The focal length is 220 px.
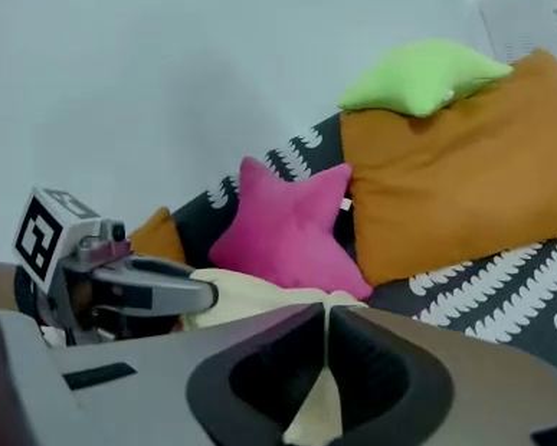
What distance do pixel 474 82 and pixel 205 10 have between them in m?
0.675

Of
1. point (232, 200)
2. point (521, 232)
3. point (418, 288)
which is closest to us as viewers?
point (521, 232)

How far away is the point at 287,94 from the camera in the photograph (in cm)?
52.6

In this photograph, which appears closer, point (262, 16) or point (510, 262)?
point (510, 262)

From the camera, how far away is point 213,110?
52.6cm

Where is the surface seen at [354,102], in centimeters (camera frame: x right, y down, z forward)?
(16.9, -28.0, 43.2)

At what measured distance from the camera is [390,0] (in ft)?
1.368

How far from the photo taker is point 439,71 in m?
0.267

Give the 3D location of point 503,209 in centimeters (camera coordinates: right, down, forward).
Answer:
(31.4, -1.0, 20.6)

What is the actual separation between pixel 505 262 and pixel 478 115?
249mm

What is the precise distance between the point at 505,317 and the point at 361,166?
0.352m

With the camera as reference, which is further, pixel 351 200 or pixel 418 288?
pixel 351 200

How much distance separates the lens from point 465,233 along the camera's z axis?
0.810 feet

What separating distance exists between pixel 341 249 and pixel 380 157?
192 millimetres

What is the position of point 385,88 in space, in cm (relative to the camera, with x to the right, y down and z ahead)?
(20.8, -27.4, 35.1)

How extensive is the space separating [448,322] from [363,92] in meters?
0.477

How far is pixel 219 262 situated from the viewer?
49.9cm

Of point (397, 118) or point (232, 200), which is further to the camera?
point (232, 200)

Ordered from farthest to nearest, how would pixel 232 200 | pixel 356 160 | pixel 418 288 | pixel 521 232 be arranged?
pixel 232 200 > pixel 356 160 > pixel 418 288 > pixel 521 232

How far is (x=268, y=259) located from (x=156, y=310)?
9.71 inches

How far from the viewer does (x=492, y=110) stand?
0.695 feet

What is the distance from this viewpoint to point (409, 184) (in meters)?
0.308

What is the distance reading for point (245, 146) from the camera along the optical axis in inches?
22.32
